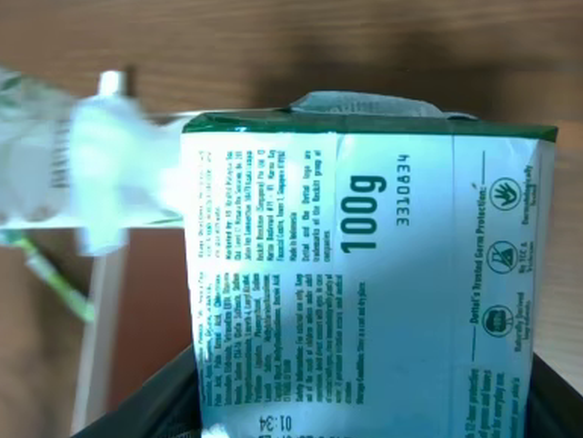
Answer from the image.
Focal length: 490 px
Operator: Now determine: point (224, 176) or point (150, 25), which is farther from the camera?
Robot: point (150, 25)
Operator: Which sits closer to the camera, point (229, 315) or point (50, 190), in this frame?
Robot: point (229, 315)
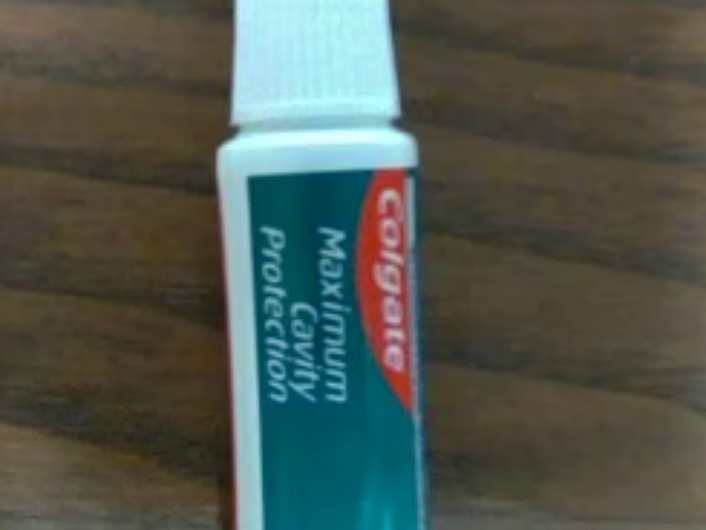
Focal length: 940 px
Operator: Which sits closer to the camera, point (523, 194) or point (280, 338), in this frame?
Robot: point (280, 338)
